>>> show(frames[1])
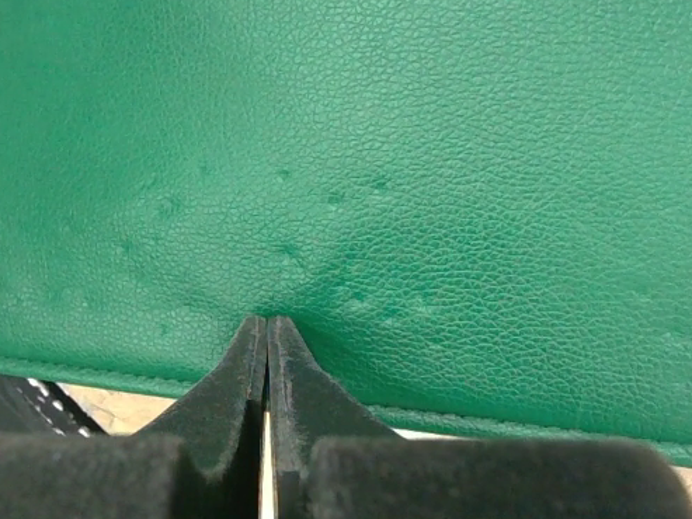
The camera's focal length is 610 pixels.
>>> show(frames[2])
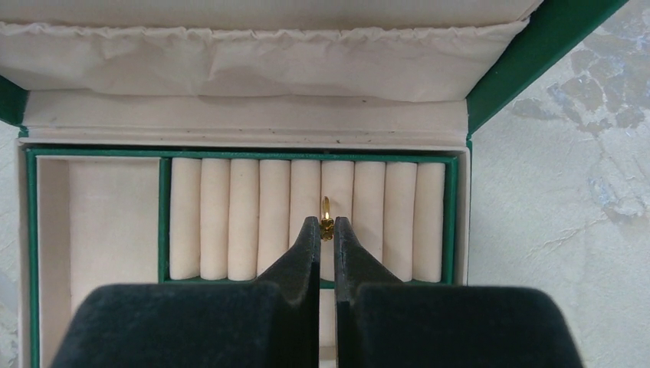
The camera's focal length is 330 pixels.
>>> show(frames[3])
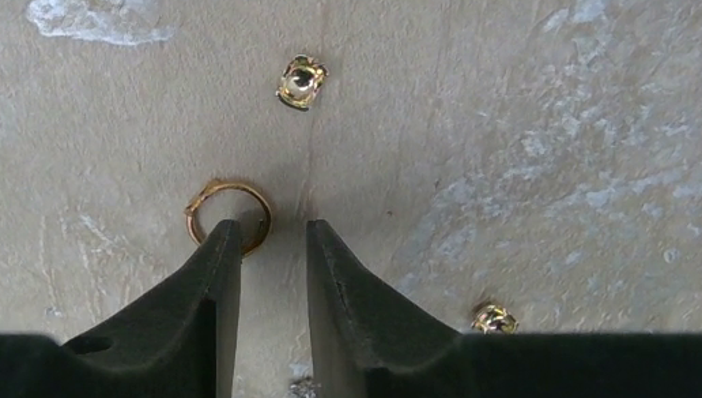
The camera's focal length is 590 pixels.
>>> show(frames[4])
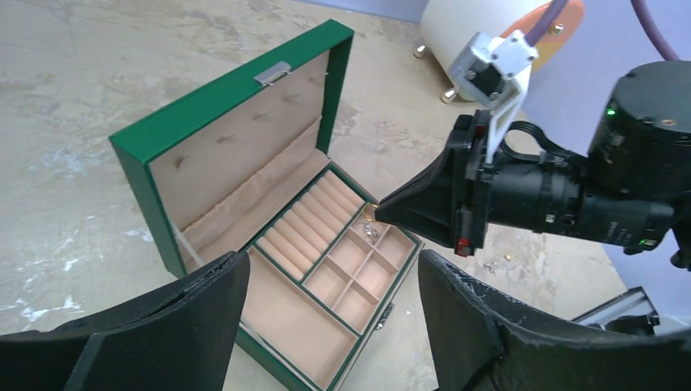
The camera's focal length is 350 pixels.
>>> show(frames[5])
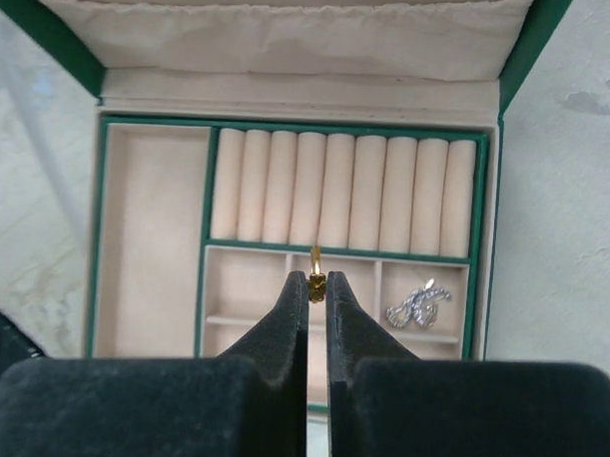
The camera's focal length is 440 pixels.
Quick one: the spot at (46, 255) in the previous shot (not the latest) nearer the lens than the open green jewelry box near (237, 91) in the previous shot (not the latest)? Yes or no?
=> no
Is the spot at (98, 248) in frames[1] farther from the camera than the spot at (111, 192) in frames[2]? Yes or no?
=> no
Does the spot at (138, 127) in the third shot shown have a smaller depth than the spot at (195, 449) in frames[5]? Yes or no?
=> no
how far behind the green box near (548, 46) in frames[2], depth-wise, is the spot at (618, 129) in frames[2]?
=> about 0.120 metres
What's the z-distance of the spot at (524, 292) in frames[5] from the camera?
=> about 0.271 metres
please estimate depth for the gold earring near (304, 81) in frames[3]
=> about 0.136 metres
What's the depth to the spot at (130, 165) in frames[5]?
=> about 0.268 metres
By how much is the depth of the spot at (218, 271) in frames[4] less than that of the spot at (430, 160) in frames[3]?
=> 0.037 metres
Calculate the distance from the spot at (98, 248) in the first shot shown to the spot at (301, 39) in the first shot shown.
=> about 0.074 metres
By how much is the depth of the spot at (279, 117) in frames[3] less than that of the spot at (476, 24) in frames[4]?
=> 0.449 metres
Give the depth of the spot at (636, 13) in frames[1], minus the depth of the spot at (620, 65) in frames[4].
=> -0.559 metres
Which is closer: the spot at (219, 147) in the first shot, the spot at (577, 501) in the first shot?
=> the spot at (577, 501) in the first shot
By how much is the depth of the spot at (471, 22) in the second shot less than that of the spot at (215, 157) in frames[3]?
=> 0.031 metres
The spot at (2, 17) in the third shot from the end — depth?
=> about 0.124 metres
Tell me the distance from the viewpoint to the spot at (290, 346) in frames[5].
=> about 0.082 metres
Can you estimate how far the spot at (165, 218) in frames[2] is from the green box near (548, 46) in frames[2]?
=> about 0.177 metres
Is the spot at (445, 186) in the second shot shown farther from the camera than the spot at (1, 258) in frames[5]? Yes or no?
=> no
